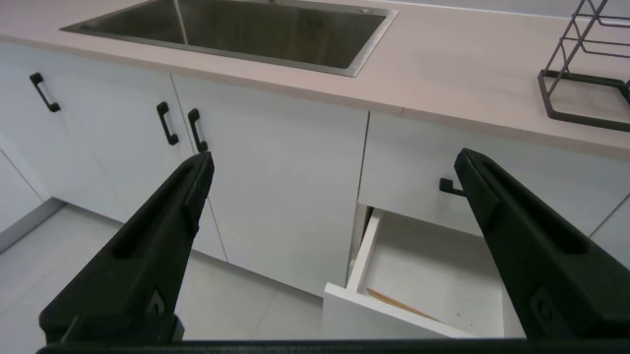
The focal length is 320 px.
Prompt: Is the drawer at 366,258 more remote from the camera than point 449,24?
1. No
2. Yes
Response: 1

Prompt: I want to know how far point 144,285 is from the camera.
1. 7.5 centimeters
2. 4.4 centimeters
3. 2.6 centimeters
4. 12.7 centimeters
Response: 1

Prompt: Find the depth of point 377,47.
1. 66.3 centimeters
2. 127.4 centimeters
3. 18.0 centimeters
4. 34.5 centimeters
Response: 1

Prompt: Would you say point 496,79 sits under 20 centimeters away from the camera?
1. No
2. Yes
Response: 1

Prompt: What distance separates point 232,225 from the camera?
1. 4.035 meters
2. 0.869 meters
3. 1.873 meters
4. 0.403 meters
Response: 2

